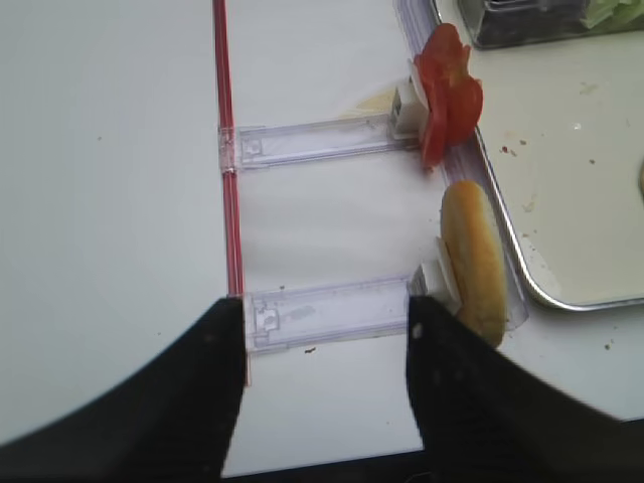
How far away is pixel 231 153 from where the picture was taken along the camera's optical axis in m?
0.382

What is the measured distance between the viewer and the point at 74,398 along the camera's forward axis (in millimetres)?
306

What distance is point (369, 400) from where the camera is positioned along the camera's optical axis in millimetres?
301

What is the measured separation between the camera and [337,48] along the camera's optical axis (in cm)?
42.7

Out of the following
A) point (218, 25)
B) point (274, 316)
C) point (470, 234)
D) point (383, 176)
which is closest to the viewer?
point (470, 234)

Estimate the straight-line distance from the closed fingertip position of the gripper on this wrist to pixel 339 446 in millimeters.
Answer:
200

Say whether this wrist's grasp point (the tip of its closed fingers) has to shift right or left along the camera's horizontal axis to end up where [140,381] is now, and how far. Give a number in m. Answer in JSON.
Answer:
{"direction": "left", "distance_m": 0.030}

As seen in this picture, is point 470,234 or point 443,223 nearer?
point 470,234

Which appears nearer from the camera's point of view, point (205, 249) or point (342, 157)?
point (205, 249)

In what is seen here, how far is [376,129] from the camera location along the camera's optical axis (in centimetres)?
38.9

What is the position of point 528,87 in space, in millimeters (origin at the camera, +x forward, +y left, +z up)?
(402, -166, 106)

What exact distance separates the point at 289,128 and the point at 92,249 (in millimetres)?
170

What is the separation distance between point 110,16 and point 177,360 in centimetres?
45.2

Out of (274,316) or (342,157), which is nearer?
(274,316)

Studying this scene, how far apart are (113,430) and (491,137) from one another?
0.365 m

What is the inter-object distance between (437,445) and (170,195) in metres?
0.309

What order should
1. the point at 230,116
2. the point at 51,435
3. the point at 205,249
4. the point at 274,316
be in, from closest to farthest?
the point at 51,435, the point at 274,316, the point at 205,249, the point at 230,116

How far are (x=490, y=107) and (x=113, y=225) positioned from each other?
302 millimetres

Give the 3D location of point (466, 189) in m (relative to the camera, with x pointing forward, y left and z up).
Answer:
(0.263, -0.076, 0.015)

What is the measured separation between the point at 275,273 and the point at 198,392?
25.7 cm

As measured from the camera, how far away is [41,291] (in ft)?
1.106

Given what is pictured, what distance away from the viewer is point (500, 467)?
0.063 meters

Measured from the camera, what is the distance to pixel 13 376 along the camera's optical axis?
31.3 centimetres

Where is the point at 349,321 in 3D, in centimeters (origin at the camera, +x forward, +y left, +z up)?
(32.2, -1.7, -6.8)

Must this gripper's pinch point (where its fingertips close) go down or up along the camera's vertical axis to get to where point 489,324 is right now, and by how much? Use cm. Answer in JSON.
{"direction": "down", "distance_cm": 2.4}

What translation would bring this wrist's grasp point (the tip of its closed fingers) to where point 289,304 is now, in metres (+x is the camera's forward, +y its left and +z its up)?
(0.207, 0.024, -0.030)

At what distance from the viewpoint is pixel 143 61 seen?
0.426 m
